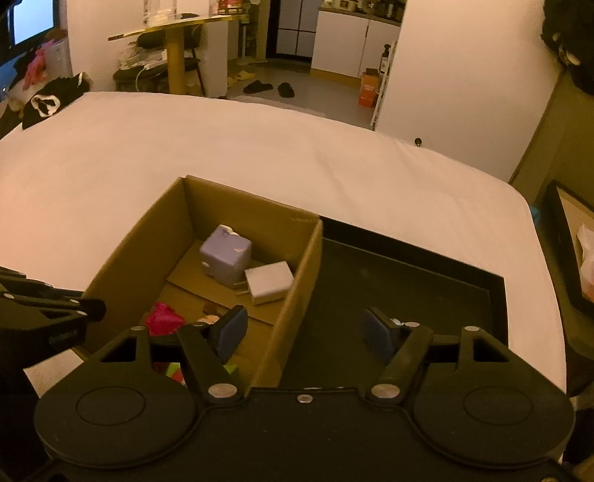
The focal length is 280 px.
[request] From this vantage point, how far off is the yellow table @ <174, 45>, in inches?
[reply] Close to 30.4 in.
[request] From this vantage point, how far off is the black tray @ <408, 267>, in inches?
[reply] Close to 13.0 in.
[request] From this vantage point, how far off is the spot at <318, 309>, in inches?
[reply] Close to 11.2 in.
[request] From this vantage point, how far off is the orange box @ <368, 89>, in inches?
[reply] Close to 72.7 in.
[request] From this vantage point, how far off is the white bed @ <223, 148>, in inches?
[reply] Close to 19.2 in.
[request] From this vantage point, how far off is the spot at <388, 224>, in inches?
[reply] Close to 15.6 in.
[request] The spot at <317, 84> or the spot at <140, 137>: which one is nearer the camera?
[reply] Closer: the spot at <140, 137>
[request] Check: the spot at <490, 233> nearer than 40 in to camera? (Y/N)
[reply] Y
